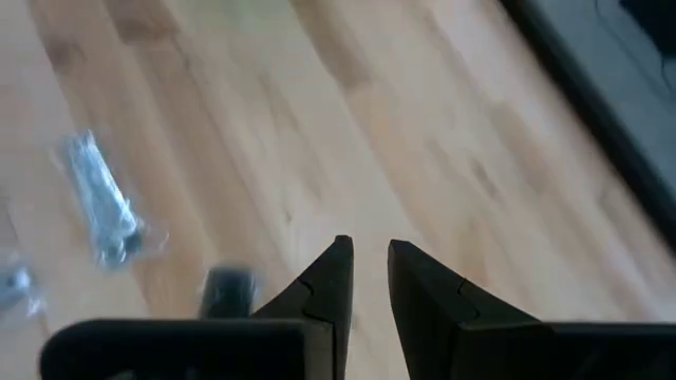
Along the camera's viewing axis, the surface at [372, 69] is 29 cm out.
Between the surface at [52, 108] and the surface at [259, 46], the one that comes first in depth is the surface at [52, 108].
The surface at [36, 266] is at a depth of 18 cm.
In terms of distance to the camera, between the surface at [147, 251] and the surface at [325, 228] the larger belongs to the surface at [325, 228].
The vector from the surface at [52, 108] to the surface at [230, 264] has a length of 15 cm.
